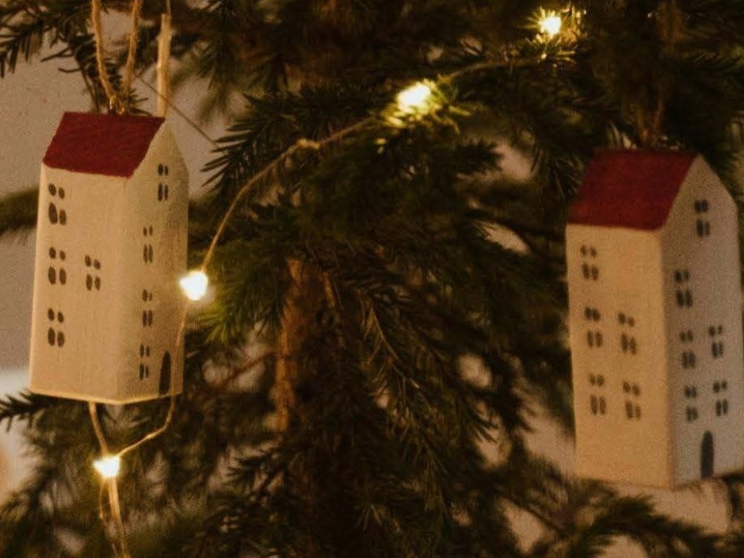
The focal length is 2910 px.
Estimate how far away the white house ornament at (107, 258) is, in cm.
81.9
